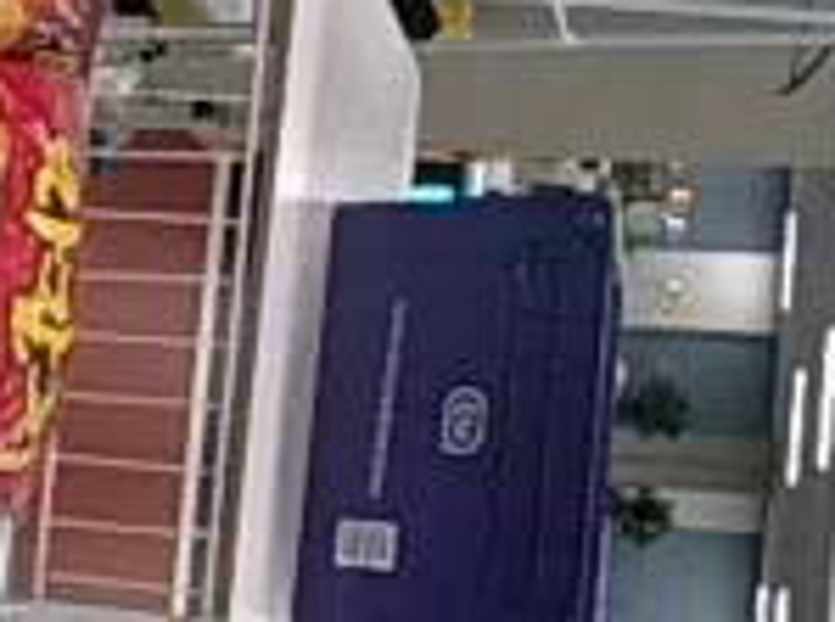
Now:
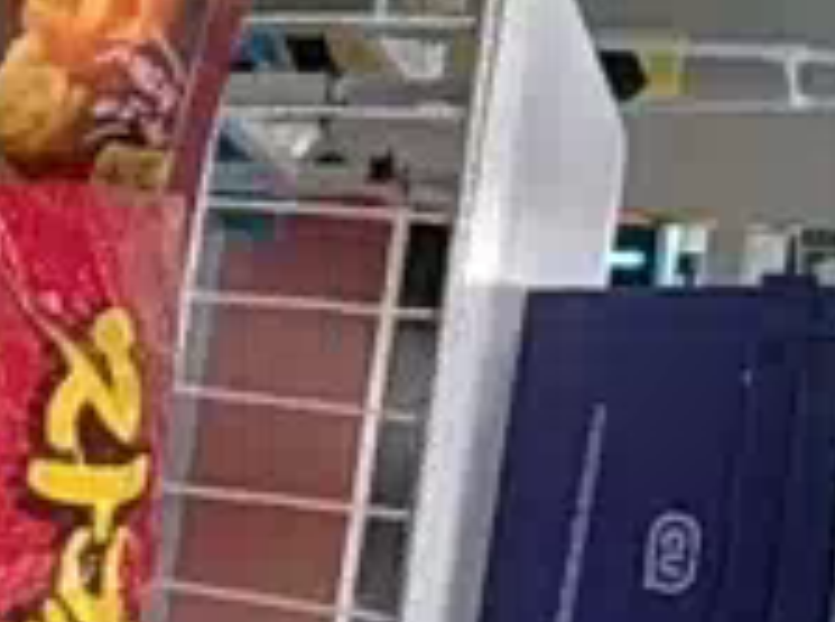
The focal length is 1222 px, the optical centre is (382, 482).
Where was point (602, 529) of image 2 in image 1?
[405, 402]
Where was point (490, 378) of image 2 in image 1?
[305, 287]
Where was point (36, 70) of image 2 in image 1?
[7, 2]
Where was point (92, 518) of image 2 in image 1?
[54, 249]
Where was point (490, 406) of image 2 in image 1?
[307, 303]
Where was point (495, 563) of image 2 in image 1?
[319, 439]
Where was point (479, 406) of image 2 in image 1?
[297, 303]
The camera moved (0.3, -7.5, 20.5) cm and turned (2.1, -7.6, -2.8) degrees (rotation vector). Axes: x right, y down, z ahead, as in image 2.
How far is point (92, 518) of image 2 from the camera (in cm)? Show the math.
Same point in image 1: (54, 249)
Lens distortion: small
With the camera's turn undone = (54, 249) rotated by (-2.1, 7.6, 2.8) degrees = (234, 289)
Parallax in y = 289 − 518 = -229 px
Pixels from centre = 289 − 482 = -193 px
Depth = (focal length × move down − pixels from centre × move ahead) / parallax = (1222 × (-7.5) − (-193) × 20.5) / (-229) = (-9165 − (-3956.5)) / (-229) = -5208.5 / (-229) = 22.7 cm
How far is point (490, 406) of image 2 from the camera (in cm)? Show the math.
Same point in image 1: (307, 303)
Lens distortion: small
With the camera's turn undone = (307, 303) rotated by (-2.1, 7.6, 2.8) degrees = (477, 349)
Parallax in y = 349 − 406 = -57 px
Pixels from centre = 349 − 482 = -133 px
Depth = (focal length × move down − pixels from centre × move ahead) / parallax = (1222 × (-7.5) − (-133) × 20.5) / (-57) = (-9165 − (-2726.5)) / (-57) = -6438.5 / (-57) = 113.0 cm
